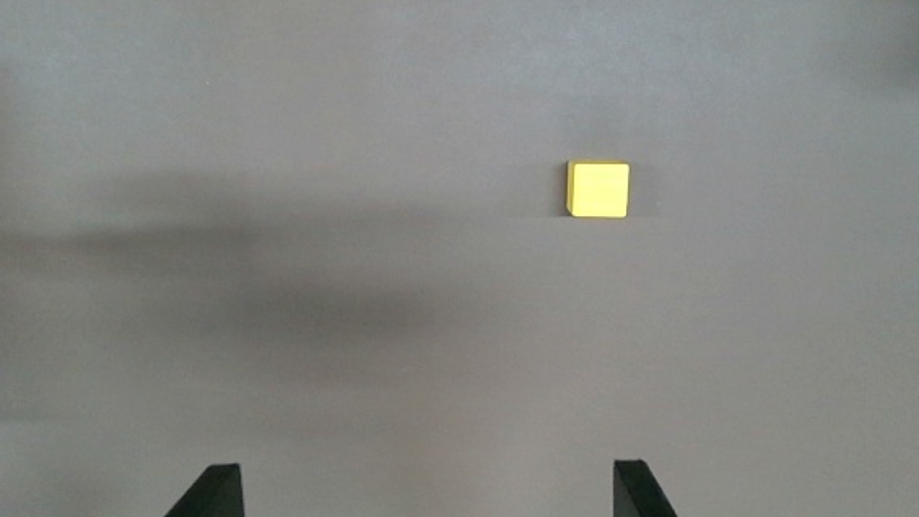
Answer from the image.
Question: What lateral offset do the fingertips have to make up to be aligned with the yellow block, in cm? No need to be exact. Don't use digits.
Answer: right: thirteen centimetres

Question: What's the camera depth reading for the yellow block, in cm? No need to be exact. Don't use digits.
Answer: fifty-eight centimetres

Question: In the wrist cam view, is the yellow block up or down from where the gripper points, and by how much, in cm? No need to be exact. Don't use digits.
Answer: up: seven centimetres

